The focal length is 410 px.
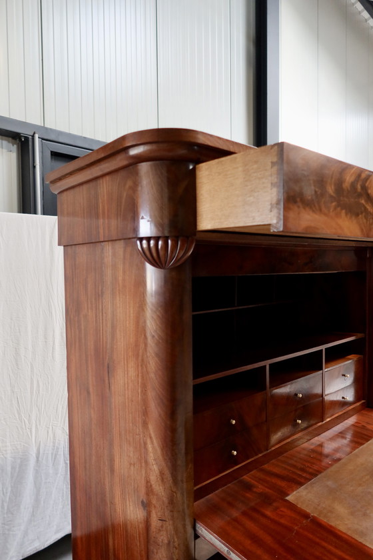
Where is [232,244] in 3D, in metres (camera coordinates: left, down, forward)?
(-0.11, -0.08, 0.93)

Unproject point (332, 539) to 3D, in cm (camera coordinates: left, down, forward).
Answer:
(-28, 51, 79)

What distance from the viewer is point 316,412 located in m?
1.31

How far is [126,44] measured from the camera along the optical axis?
2.33 m

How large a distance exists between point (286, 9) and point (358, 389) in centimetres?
329

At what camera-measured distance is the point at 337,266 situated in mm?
1327

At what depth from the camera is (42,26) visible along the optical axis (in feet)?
6.49

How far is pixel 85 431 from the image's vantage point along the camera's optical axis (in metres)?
1.01

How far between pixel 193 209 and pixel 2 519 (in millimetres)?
1660

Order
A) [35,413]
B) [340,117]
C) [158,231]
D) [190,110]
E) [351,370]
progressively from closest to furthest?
1. [158,231]
2. [351,370]
3. [35,413]
4. [190,110]
5. [340,117]

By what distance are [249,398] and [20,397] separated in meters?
1.11

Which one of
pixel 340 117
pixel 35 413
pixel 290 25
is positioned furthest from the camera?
pixel 340 117

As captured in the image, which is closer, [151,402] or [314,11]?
[151,402]

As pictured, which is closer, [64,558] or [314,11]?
[64,558]

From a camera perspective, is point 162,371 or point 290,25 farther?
point 290,25

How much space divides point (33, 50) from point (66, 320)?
155 centimetres

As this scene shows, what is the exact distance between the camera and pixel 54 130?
6.59 ft

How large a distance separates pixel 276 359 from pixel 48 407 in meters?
1.15

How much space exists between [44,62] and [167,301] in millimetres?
1768

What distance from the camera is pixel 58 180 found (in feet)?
3.33

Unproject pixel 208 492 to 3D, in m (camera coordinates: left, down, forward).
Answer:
(-0.05, 0.49, 0.94)

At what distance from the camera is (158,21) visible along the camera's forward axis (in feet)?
8.23

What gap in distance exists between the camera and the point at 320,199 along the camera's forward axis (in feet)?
2.24
